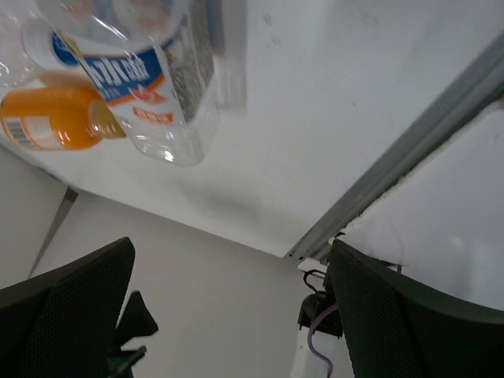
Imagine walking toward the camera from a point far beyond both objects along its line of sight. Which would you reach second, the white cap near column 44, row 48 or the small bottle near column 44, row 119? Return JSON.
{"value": "the white cap"}

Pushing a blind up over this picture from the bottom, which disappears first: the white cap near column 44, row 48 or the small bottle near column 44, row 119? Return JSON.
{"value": "the small bottle"}

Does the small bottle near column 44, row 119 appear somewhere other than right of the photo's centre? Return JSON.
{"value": "yes"}

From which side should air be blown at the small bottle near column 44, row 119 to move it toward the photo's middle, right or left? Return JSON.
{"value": "left"}

